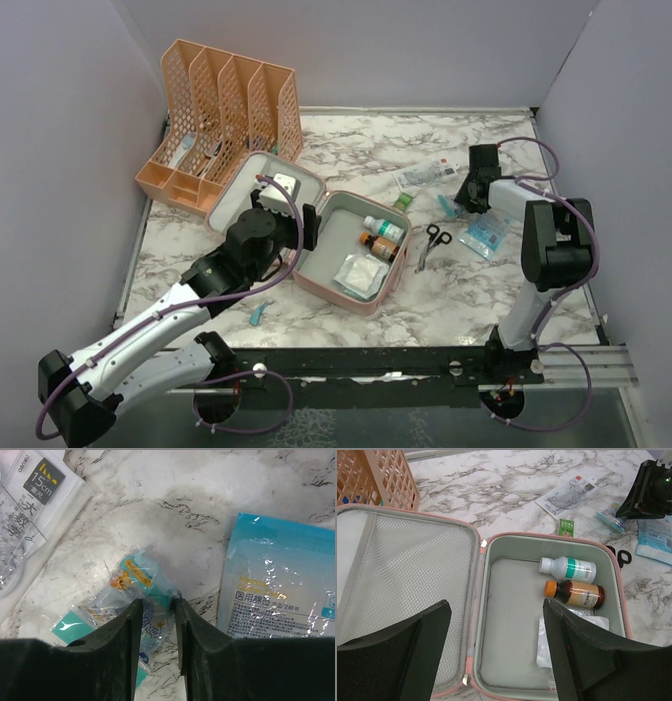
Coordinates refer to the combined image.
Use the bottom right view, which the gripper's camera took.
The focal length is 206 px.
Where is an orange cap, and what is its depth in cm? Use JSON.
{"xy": [550, 589], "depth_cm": 36.0}
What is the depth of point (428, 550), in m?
0.300
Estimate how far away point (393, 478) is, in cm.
33.8
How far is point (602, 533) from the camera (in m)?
0.478
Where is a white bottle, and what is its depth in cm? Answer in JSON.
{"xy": [570, 568], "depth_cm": 37.0}
